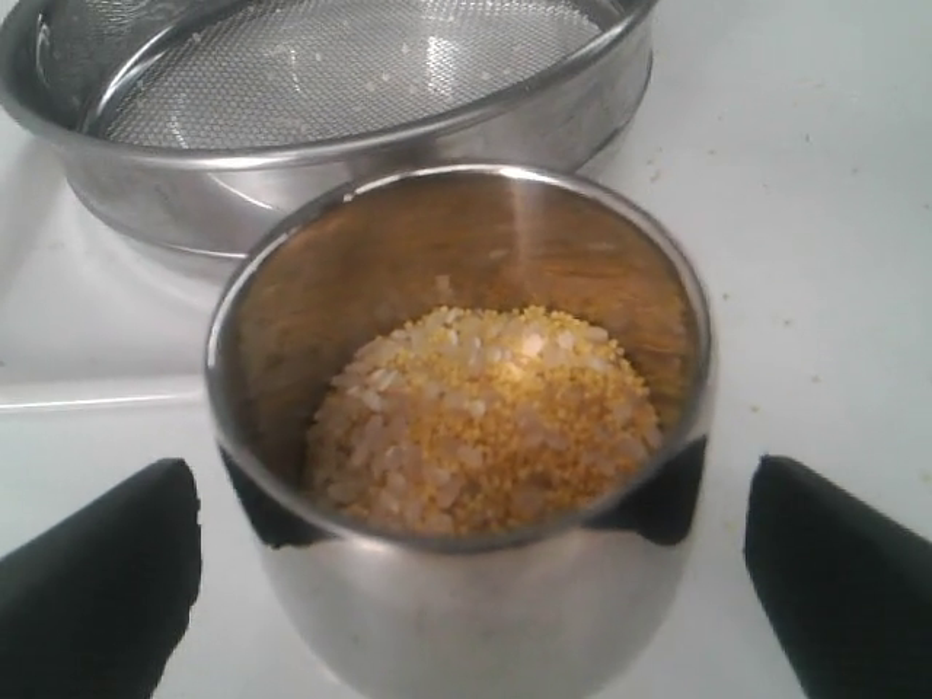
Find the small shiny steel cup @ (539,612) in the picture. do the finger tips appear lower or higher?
Higher

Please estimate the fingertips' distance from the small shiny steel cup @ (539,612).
About 3.6 centimetres

